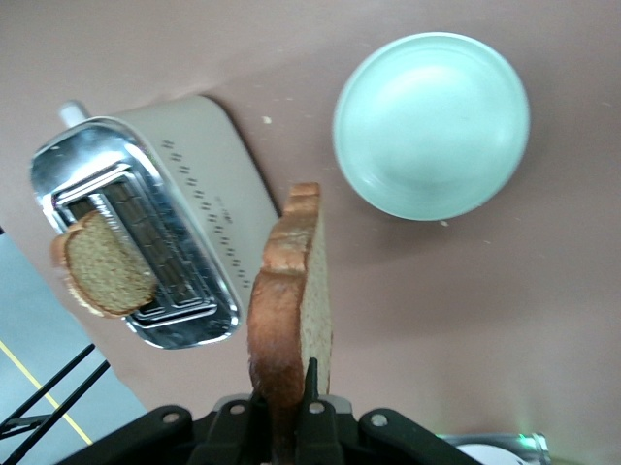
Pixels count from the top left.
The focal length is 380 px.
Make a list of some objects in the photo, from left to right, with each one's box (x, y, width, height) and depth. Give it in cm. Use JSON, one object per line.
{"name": "silver toaster", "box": [31, 96, 247, 253], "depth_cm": 34.0}
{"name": "mint green plate", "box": [333, 33, 197, 187], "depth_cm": 41.1}

